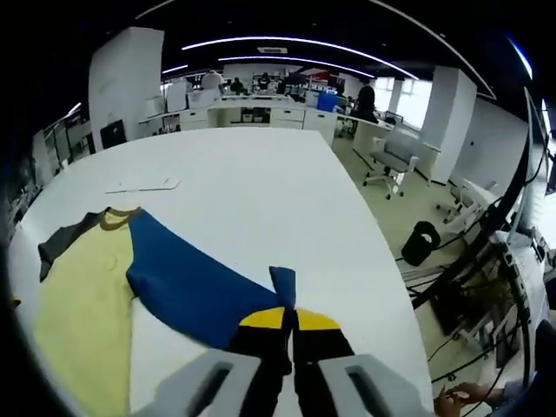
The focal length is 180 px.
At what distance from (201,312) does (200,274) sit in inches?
2.27

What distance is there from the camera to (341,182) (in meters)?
0.453

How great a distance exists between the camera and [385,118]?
9.754 feet

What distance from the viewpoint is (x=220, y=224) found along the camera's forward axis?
30.3 cm

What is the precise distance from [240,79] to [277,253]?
21.291ft

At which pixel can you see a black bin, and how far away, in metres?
(420, 241), 1.117 metres

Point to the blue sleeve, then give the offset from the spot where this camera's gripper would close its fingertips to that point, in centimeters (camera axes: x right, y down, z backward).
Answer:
(186, 282), offset (-14.2, 2.1, -7.8)

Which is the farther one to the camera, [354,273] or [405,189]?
[405,189]

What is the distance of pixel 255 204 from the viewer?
0.352 meters

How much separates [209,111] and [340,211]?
2256mm

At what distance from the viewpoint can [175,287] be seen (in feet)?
0.636

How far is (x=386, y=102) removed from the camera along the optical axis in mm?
4229

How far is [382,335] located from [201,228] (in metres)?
0.320

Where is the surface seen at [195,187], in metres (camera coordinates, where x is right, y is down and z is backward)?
(-0.213, -0.086, -0.384)

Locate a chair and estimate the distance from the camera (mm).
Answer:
(392, 156), 1957 mm

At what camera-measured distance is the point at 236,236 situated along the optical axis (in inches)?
11.26

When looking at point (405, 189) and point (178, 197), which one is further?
point (405, 189)

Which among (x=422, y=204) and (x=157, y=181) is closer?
(x=157, y=181)

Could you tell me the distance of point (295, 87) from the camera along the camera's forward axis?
438.8cm

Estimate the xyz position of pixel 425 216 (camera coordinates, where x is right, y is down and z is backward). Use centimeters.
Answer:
(172.2, -9.2, -180.0)
